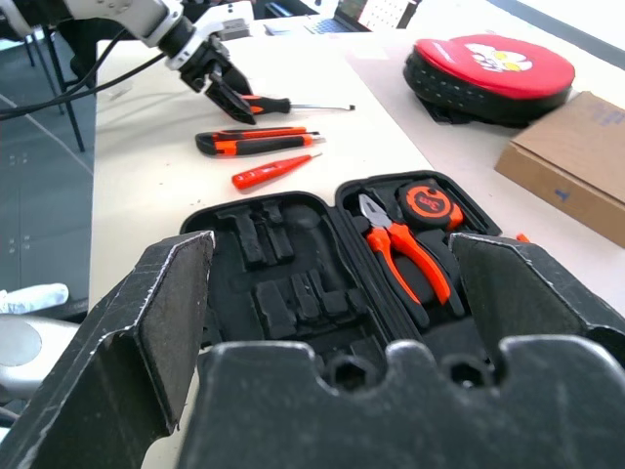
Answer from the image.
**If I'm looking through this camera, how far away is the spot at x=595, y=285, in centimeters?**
I'd estimate 37.2 cm.

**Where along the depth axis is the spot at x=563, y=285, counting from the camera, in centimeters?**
It's roughly 6.4 cm from the lens.

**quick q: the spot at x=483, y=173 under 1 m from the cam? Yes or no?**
Yes

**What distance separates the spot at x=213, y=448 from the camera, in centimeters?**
4.0 cm, roughly.

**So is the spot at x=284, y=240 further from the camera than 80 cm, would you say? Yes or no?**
No

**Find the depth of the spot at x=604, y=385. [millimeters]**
Approximately 45 mm.

